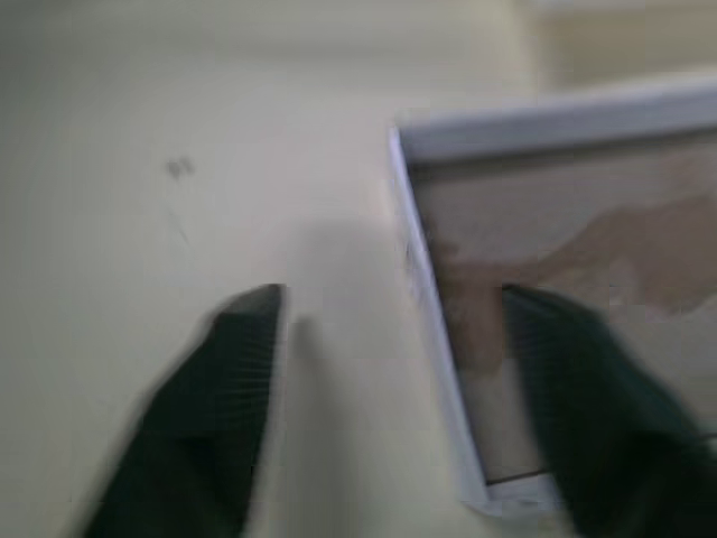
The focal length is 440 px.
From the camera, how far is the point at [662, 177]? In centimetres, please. 13.5 centimetres.
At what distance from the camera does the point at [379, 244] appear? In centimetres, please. Around 12.8 centimetres.
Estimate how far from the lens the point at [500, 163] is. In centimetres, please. It's about 13.3 centimetres away.
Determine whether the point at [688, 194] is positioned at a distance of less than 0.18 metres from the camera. yes
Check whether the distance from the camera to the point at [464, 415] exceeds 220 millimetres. no
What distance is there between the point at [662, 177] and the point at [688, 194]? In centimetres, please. Around 0.9 centimetres.
